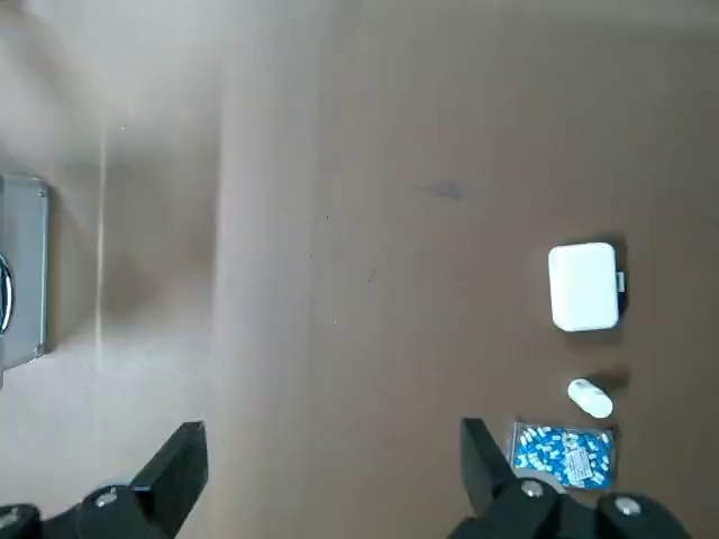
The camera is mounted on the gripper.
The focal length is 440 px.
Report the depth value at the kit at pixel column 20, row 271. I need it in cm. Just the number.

55.0

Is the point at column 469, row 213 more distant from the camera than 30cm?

yes

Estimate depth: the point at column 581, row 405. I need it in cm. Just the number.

54.7

